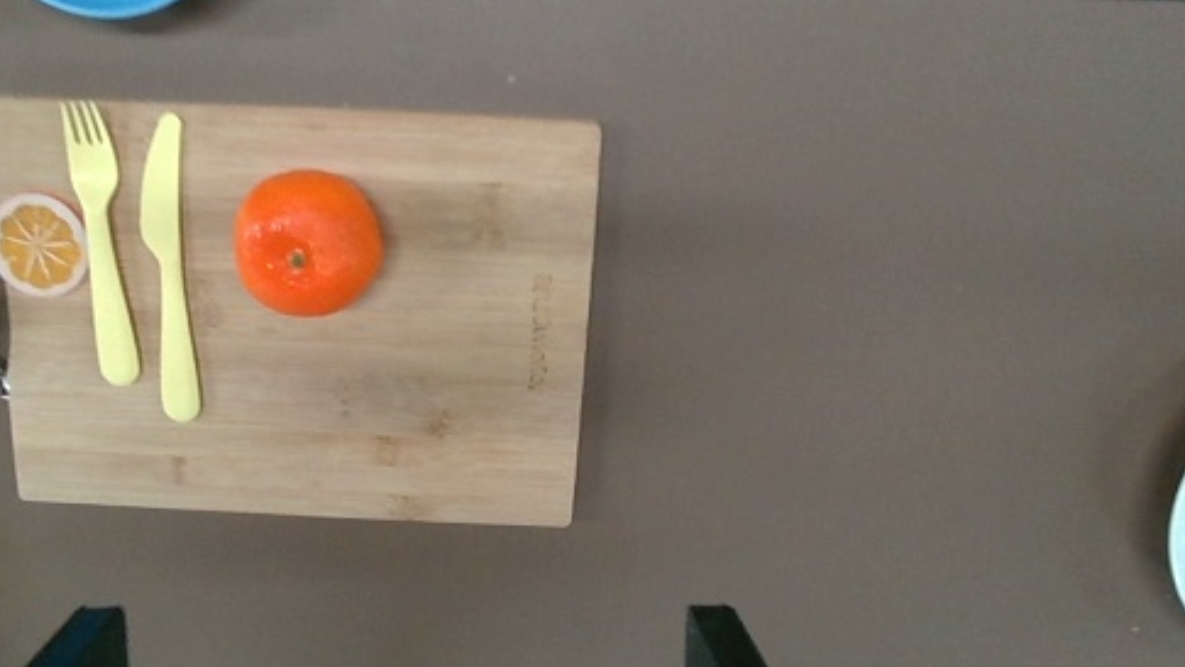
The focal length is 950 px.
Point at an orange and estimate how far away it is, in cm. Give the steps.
Location: (306, 228)
Endpoints: (235, 243), (382, 243)
Apparent size = 382 - 235 = 147 px
True size ≈ 7.3 cm
Depth = focal length · true size / apparent size = 950 · 7.3 / 147 = 47.2 cm
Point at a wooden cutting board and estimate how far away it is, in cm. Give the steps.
Location: (426, 404)
Endpoints: (8, 295), (584, 325)
Apparent size = √((584 - 8)² + (325 - 295)²) = 577 px
True size ≈ 32.4 cm
Depth = focal length · true size / apparent size = 950 · 32.4 / 577 = 53.3 cm
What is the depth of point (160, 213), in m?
0.514
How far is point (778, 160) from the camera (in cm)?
51.7
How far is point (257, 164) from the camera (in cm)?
51.1
